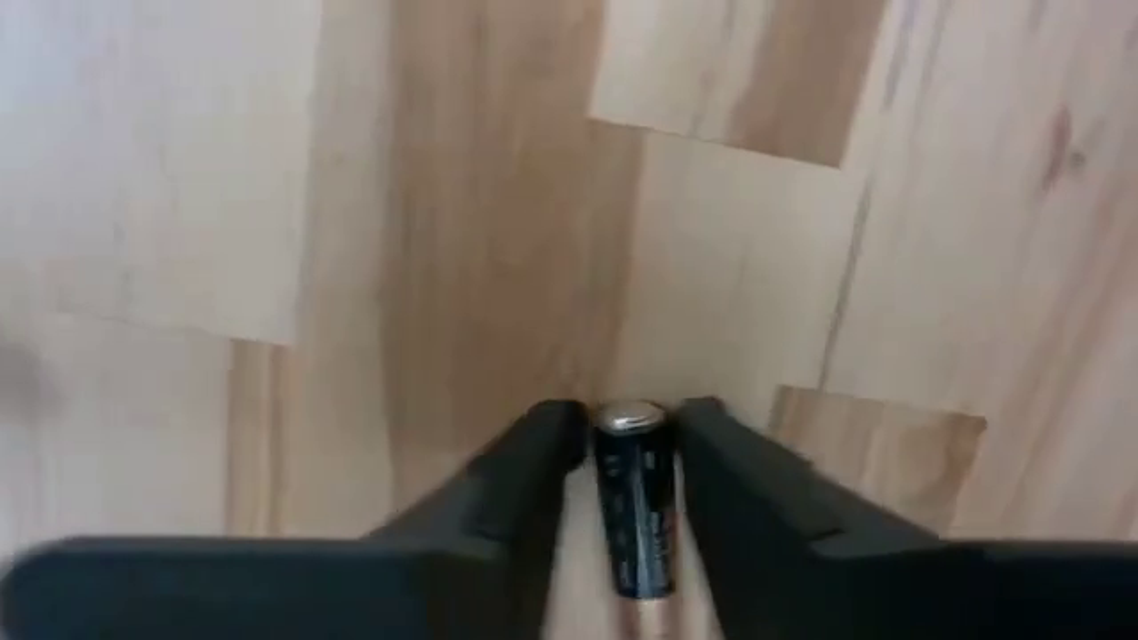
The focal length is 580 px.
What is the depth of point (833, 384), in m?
0.101
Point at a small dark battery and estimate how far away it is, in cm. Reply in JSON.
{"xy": [633, 434], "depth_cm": 9.5}
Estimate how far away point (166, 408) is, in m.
0.096
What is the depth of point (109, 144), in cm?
8.3
